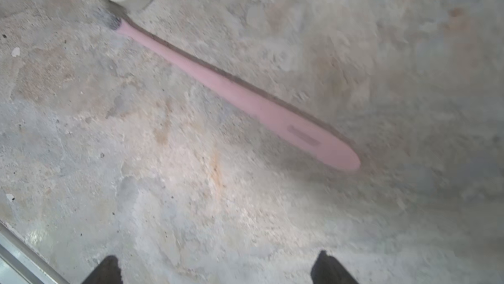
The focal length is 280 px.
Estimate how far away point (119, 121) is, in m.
0.200
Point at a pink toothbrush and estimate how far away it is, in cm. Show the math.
Location: (301, 132)
Edges: (97, 12), (359, 166)
Span in the image = √((359 − 97)² + (166 − 12)²) = 304 px
Actual span ≈ 19.3 cm
Depth = focal length × actual span ÷ span in the image = 280 × 19.3 ÷ 304 = 17.8 cm
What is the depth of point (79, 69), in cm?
20.7
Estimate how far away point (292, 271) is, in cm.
17.0
